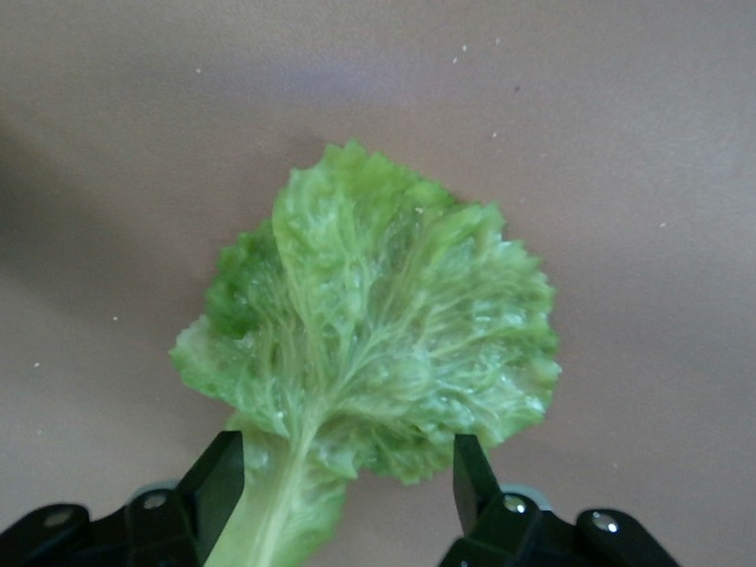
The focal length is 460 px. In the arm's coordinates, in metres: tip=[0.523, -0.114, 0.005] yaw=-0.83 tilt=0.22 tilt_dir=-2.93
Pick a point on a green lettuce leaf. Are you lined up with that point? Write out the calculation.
Green lettuce leaf: pixel (373, 327)
Going straight down, the gripper lands at: (350, 451)
Gap right in the picture: about 0.010 m
Gap up in the picture: about 0.053 m
Picture right, in the arm's axes = (cos(yaw), sin(yaw)) = (cos(-0.83), sin(-0.83)) = (0.675, -0.738)
Picture up, in the arm's axes = (-sin(yaw), cos(yaw)) = (0.738, 0.675)
Move = gap right * picture right + gap up * picture up = 0.010 * (0.675, -0.738) + 0.053 * (0.738, 0.675) = (0.046, 0.028) m
Goal = tip + move = (0.523, -0.114) + (0.046, 0.028) = (0.569, -0.086) m
Length of the move = sqrt(0.046^2 + 0.028^2) = 0.054 m
Lined up (within 0.02 m)? 0.054 >= 0.02, so no
